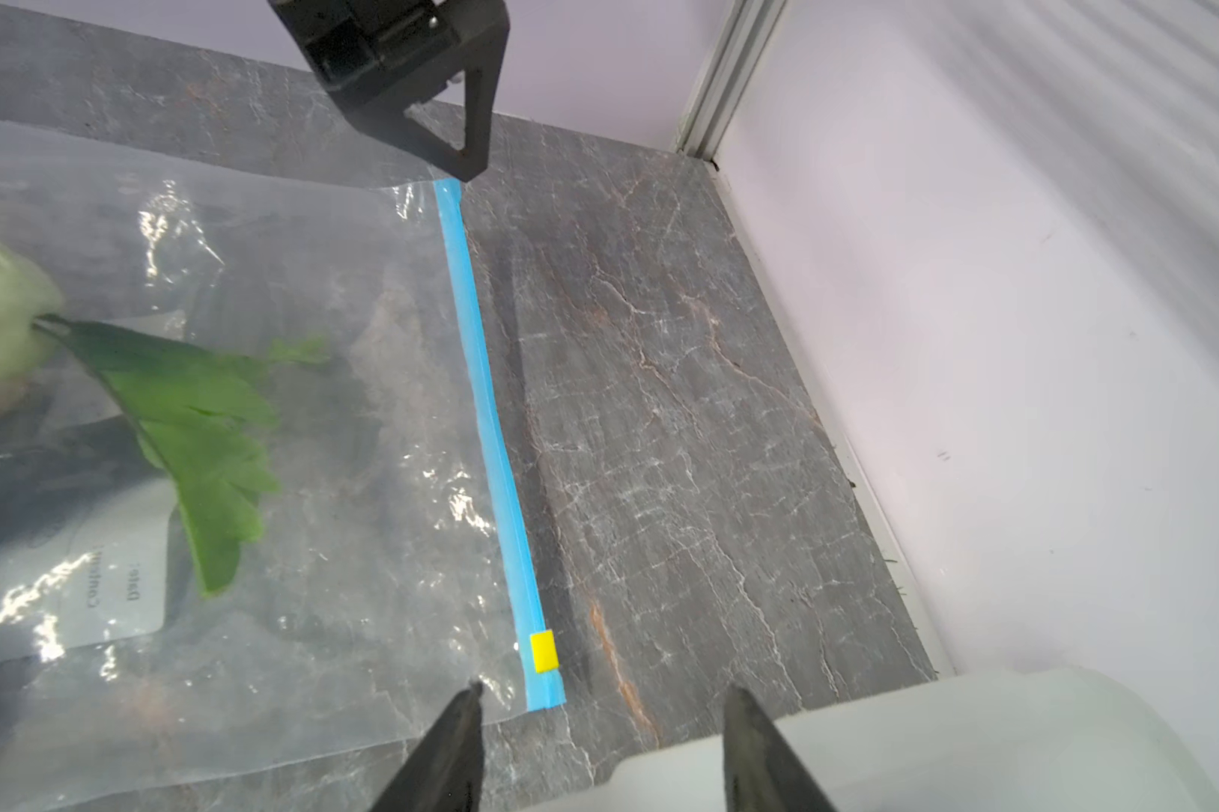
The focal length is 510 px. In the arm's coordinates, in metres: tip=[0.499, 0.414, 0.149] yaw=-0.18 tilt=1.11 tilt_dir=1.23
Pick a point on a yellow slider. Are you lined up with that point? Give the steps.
Yellow slider: at (543, 650)
Going straight down, the gripper lands at: (492, 769)
Gap right in the image ≈ 0.015 m
Gap up in the image ≈ 0.039 m
Image right, in the arm's axes = (cos(yaw), sin(yaw)) = (cos(-0.18), sin(-0.18)) = (0.984, -0.179)
Image up, in the arm's axes = (-sin(yaw), cos(yaw)) = (0.179, 0.984)
Move = gap right · image right + gap up · image up = 0.015 · (0.984, -0.179) + 0.039 · (0.179, 0.984) = (0.022, 0.036) m
Goal = tip + move = (0.499, 0.414) + (0.022, 0.036) = (0.521, 0.450) m
Distance to move = √(0.022² + 0.036²) = 0.042 m
Lined up (within 0.02 m)? 0.042 ≥ 0.02, so no
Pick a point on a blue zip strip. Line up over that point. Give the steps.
Blue zip strip: at (490, 420)
Going straight down, the gripper lands at: (492, 769)
Gap right in the image ≈ -0.020 m
Gap up in the image ≈ 0.148 m
Image right, in the arm's axes = (cos(yaw), sin(yaw)) = (cos(-0.18), sin(-0.18)) = (0.984, -0.179)
Image up, in the arm's axes = (-sin(yaw), cos(yaw)) = (0.179, 0.984)
Move = gap right · image right + gap up · image up = -0.020 · (0.984, -0.179) + 0.148 · (0.179, 0.984) = (0.007, 0.149) m
Goal = tip + move = (0.499, 0.414) + (0.007, 0.149) = (0.506, 0.563) m
Distance to move = √(0.007² + 0.149²) = 0.149 m
Lined up before the move (within 0.02 m)? 0.149 ≥ 0.02, so no
